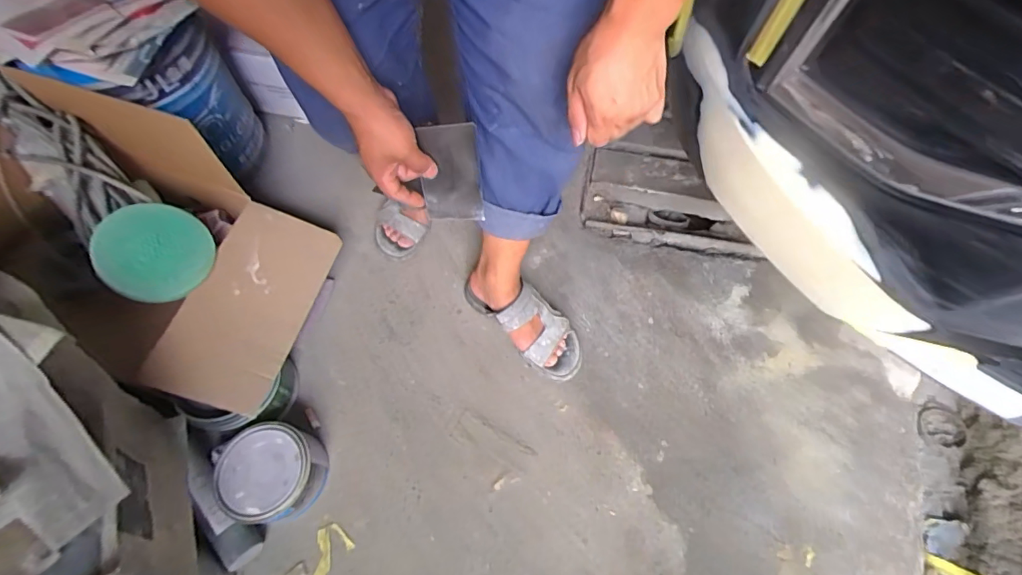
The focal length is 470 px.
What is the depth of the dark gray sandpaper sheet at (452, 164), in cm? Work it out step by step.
Endpoints: (443, 124), (453, 219)
True size ≈ 11.8 cm
Apparent size = √((453 - 443)² + (219 - 124)²) = 96 px
Distance from the camera = focal length · true size / apparent size = 470 · 11.8 / 96 = 57.8 cm
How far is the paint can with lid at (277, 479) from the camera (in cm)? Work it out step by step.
Endpoints: (213, 472), (328, 472)
True size ≈ 16.9 cm
Apparent size = 328 - 213 = 115 px
Distance from the camera = focal length · true size / apparent size = 470 · 16.9 / 115 = 69.1 cm
